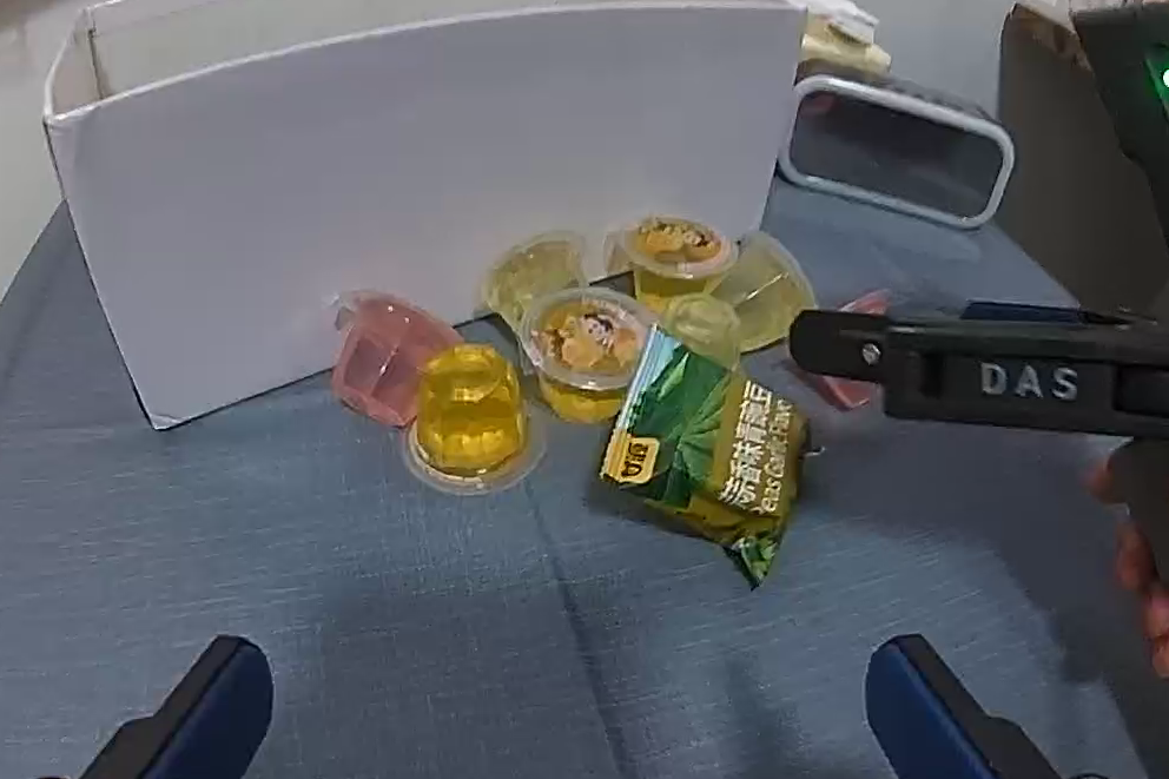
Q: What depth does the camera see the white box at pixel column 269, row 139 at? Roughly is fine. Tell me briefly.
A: It's 18 cm away.
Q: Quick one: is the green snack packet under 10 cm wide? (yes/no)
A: Yes
